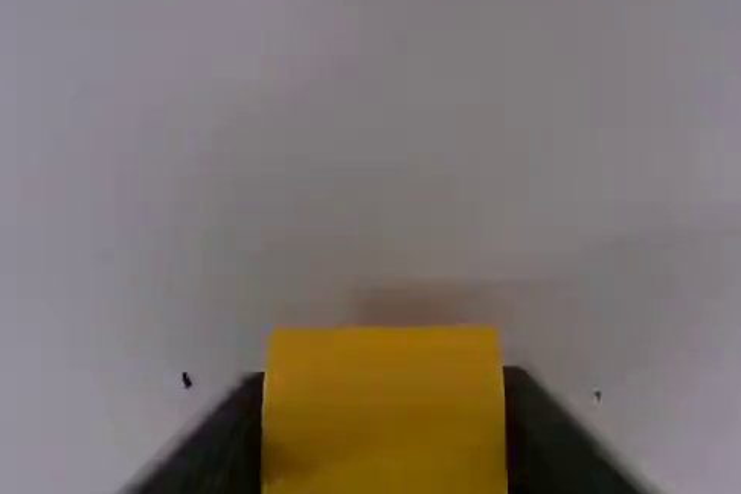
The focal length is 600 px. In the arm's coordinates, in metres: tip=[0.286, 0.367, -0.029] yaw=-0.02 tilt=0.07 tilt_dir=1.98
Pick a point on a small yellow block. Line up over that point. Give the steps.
Small yellow block: pixel (383, 438)
Where the gripper would land: (388, 403)
Error right in the picture ≈ 0.000 m
Error up in the picture ≈ 0.010 m, ignoring height (the point only appears below the landing spot because of the viewpoint)
Picture right, in the arm's axes = (cos(yaw), sin(yaw)) = (cos(-0.02), sin(-0.02)) = (1.000, -0.020)
Picture up, in the arm's axes = (-sin(yaw), cos(yaw)) = (0.020, 1.000)
Move = error right × picture right + error up × picture up = 0.000 × (1.000, -0.020) + 0.010 × (0.020, 1.000) = (0.000, 0.010) m
Target = tip + move = (0.286, 0.367) + (0.000, 0.010) = (0.286, 0.377) m
Distance to move = √(0.000² + 0.010²) = 0.010 m
Lined up before moving (within 0.02 m)? 0.010 < 0.02, so yes
